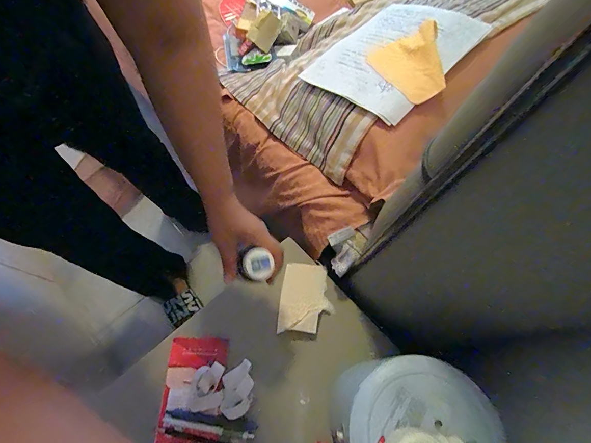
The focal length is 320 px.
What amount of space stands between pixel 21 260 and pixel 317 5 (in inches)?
42.82

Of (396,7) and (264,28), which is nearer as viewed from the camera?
(396,7)

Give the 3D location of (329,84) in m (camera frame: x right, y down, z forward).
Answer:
(0.060, -0.240, 0.553)

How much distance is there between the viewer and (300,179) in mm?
596

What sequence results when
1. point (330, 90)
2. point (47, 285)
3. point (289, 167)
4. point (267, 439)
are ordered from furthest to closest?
1. point (47, 285)
2. point (289, 167)
3. point (330, 90)
4. point (267, 439)

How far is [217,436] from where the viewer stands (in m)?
0.472

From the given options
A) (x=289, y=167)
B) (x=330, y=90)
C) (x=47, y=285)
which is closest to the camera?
(x=330, y=90)

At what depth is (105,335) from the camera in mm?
1017

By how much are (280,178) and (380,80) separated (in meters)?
0.244

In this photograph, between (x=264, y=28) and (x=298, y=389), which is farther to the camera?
(x=264, y=28)

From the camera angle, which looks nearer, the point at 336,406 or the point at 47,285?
the point at 336,406

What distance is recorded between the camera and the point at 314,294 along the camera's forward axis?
0.565 meters

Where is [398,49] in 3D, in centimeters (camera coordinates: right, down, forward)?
(18.3, -30.6, 56.4)

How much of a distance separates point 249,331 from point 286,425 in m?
0.149

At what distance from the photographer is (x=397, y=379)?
0.335m

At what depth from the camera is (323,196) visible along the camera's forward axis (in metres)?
0.572

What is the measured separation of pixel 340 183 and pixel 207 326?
33.8 centimetres

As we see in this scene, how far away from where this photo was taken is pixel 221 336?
1.771ft

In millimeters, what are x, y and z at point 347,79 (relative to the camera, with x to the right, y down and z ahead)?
(90, -246, 548)

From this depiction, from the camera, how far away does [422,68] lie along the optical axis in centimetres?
53.1

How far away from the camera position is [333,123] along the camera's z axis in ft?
1.795

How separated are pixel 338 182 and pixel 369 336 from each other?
265 millimetres

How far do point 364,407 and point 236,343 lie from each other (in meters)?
0.270
